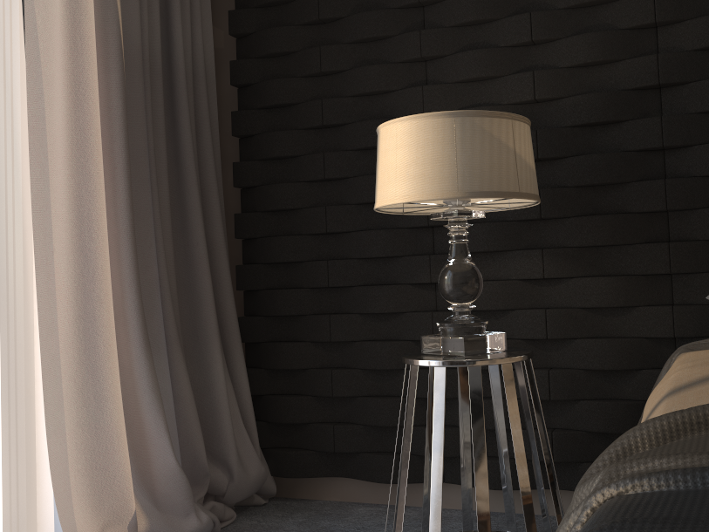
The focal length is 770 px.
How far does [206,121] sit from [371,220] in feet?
2.45

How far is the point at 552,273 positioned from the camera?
247 centimetres

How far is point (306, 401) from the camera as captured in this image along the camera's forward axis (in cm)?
289

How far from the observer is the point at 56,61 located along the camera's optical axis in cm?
225

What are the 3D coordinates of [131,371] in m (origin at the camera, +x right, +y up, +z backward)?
(-0.66, -0.31, -2.39)

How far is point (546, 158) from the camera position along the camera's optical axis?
2.49 metres

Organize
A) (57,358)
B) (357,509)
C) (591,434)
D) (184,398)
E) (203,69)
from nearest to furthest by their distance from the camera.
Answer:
1. (57,358)
2. (591,434)
3. (184,398)
4. (357,509)
5. (203,69)

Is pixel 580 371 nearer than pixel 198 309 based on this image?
Yes

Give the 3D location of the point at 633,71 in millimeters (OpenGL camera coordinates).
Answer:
(894, 622, -2365)

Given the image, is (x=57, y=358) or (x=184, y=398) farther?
(x=184, y=398)

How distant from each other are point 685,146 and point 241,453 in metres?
1.83

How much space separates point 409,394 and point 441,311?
662mm

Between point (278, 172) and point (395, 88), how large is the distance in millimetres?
568

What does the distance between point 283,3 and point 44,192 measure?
4.09 feet

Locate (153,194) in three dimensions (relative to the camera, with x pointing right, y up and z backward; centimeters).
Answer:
(-66, 24, -260)

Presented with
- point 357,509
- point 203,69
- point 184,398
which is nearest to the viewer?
point 184,398

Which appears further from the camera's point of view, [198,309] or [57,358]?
[198,309]

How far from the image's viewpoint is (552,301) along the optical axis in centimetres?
251

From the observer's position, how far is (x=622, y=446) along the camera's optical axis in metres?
0.98

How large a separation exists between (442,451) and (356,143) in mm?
1278

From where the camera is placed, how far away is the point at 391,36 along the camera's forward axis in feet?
9.02

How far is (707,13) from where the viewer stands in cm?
228

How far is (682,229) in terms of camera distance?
232 centimetres
